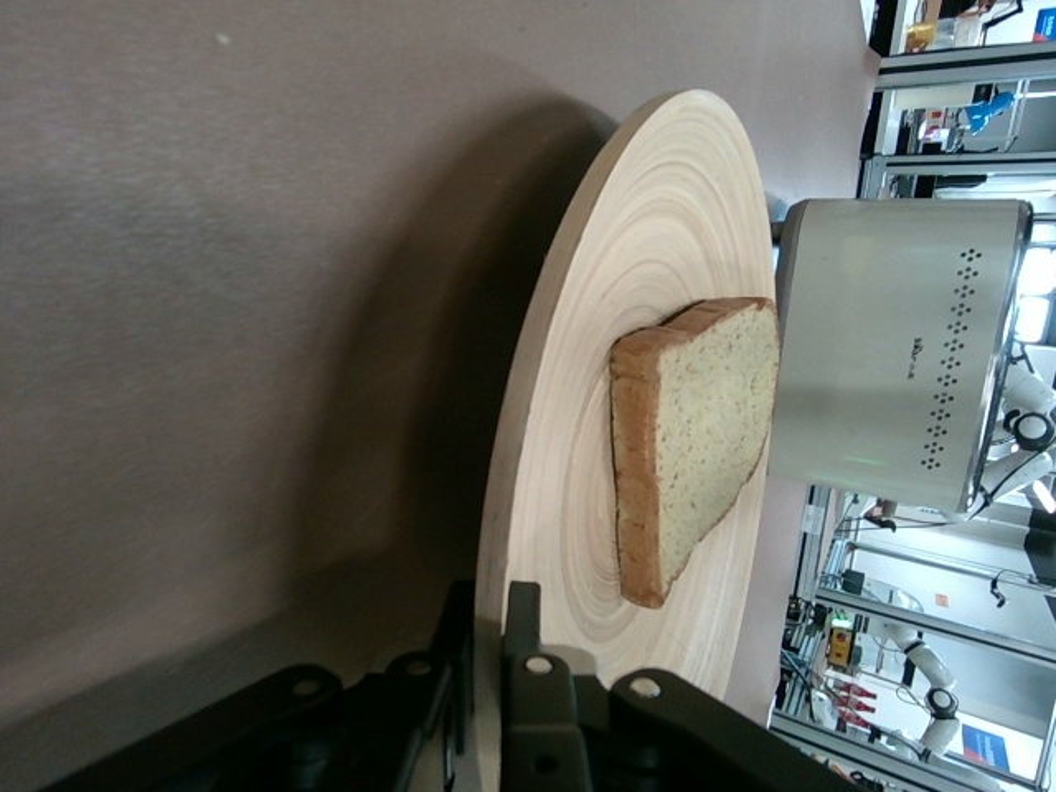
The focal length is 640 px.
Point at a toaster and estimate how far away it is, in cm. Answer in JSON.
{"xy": [900, 347], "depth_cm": 46.9}
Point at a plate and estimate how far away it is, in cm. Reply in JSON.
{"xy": [578, 414], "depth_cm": 19.0}
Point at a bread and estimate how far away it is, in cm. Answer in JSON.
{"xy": [693, 438], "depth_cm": 23.9}
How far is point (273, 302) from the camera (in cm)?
12.4
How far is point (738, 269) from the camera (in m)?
0.290
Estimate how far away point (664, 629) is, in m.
0.285
